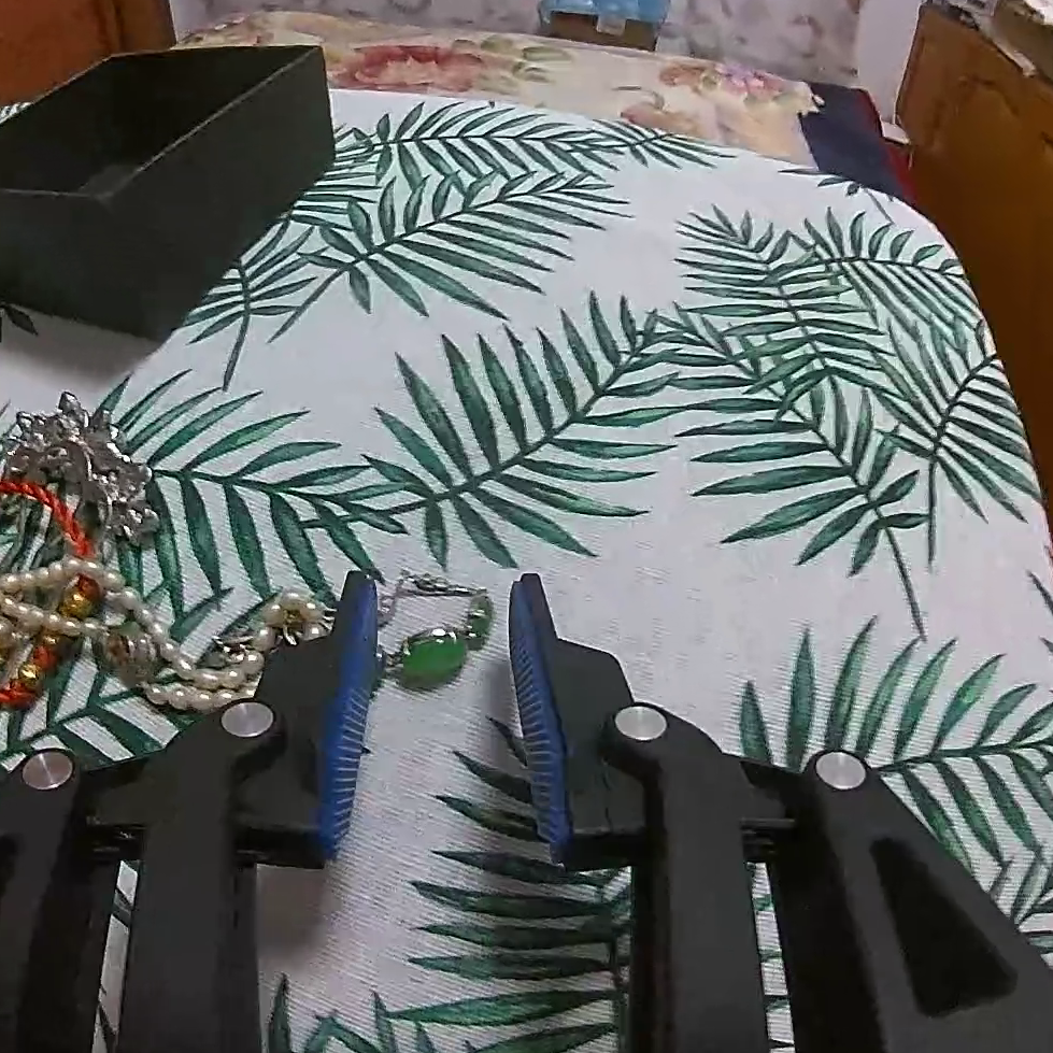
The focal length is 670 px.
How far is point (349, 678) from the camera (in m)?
0.09
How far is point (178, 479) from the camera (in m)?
0.17
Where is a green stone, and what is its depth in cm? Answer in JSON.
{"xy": [431, 659], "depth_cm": 13.1}
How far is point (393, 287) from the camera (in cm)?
21.7
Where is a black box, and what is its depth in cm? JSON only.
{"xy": [109, 203], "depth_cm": 16.0}
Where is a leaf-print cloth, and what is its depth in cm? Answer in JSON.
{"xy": [706, 388], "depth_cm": 18.5}
